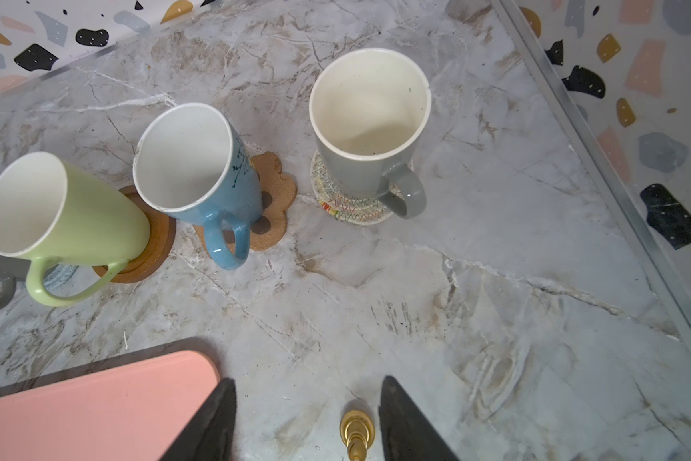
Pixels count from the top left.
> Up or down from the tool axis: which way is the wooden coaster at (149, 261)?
Move the gripper down.
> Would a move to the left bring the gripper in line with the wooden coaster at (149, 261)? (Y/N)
Y
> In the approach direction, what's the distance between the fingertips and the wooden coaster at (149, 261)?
Something like 7.6 inches.
